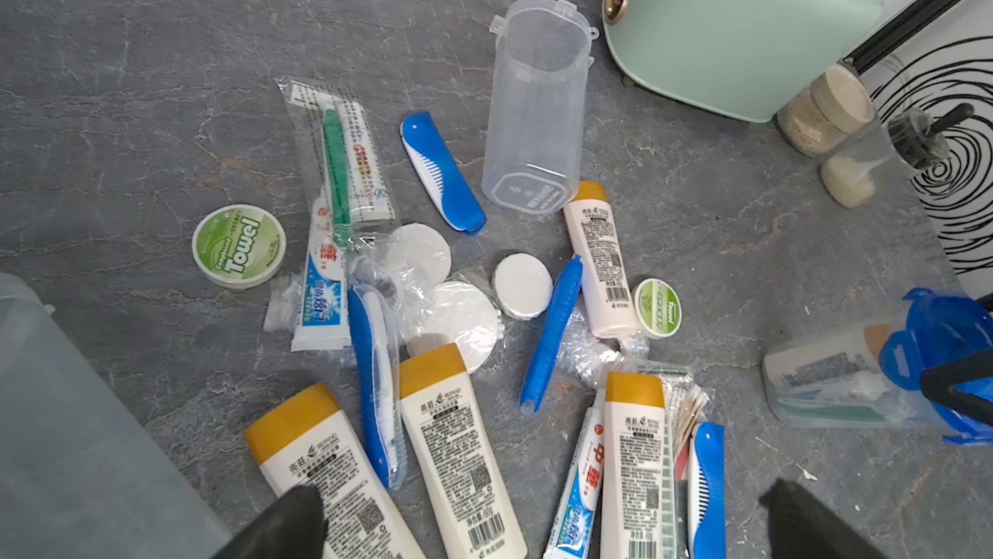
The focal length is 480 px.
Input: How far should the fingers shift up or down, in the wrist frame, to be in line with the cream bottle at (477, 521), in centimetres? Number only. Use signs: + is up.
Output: -15.6
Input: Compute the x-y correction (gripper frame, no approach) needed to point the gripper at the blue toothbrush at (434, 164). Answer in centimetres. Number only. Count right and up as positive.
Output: [-7.9, -3.1]
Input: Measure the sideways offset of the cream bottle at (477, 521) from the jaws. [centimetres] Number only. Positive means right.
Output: -3.4
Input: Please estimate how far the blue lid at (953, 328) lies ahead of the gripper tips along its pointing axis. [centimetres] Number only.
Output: 18.4
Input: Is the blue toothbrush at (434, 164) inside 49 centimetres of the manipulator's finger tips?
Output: yep
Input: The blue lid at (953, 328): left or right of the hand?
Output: right
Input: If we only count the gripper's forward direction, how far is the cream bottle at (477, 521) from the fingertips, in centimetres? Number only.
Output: 10.0
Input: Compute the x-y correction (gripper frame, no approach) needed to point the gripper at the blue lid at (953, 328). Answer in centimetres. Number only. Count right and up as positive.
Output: [26.3, -10.1]
